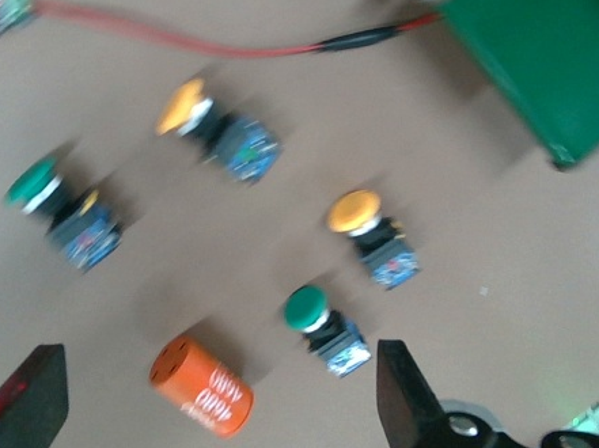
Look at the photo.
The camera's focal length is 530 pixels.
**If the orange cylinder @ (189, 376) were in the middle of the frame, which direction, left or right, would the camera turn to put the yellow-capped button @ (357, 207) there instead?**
right

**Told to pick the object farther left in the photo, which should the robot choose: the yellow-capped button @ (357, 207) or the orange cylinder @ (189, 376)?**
the orange cylinder

